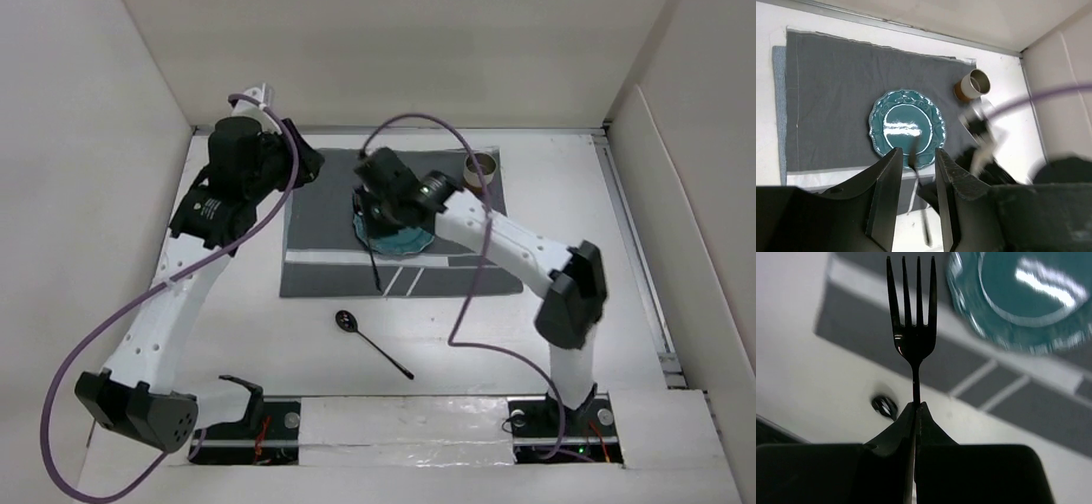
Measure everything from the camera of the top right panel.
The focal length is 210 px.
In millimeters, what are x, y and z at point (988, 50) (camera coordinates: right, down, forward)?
(235, -293, 759)

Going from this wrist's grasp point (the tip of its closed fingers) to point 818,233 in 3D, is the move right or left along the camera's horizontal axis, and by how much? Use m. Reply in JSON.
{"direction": "left", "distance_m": 0.017}

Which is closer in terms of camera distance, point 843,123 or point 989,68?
point 843,123

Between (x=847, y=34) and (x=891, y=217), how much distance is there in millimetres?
516

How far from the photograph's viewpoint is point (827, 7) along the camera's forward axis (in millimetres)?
498

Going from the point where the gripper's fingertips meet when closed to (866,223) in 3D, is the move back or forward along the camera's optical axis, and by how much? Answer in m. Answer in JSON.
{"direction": "back", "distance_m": 0.083}

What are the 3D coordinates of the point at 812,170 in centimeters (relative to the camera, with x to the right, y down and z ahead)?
(-22.1, 8.2, 39.8)

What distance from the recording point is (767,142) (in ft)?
1.237

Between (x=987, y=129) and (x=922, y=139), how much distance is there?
33.0 centimetres

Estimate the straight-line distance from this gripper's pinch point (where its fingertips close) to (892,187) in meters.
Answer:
0.042

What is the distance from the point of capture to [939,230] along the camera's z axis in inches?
19.66

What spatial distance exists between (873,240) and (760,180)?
0.397 metres

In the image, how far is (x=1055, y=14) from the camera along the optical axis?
27.06 inches

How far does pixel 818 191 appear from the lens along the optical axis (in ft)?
1.296

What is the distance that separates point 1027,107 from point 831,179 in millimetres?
716

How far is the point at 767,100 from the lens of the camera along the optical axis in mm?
392

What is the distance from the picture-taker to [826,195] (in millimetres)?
63

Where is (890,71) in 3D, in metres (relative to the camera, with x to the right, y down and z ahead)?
(-0.090, -0.148, 0.531)

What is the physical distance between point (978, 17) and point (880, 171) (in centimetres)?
68.2

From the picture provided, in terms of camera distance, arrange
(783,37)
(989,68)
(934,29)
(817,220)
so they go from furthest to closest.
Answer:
(989,68) → (934,29) → (783,37) → (817,220)

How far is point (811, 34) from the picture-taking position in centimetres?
46.2

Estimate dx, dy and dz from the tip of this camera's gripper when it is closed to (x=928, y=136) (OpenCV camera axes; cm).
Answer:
(1.4, 0.4, 38.7)

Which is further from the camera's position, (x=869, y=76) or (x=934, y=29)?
(x=934, y=29)

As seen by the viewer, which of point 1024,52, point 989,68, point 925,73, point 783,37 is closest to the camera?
point 783,37

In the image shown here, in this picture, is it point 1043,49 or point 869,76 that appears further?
point 1043,49

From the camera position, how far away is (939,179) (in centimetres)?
11.5

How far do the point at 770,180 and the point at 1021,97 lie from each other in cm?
80.2
